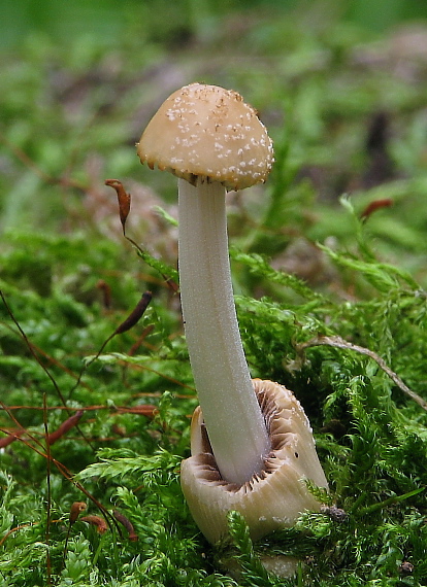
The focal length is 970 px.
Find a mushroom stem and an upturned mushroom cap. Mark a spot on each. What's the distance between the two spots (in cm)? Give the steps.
Mushroom stem: at (218, 335), depth: about 5.5 cm
Upturned mushroom cap: at (265, 488), depth: about 5.4 cm
Difference in the image plane: about 0.9 cm
Depth difference = 5.5 - 5.4 = 0.1 cm
Total distance = sqrt(difference in the image plane^2 + depth difference^2) = sqrt(0.9^2 + 0.1^2) = 0.9 cm
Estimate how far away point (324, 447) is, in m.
0.060
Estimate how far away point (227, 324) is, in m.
0.056
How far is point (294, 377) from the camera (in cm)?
6.5
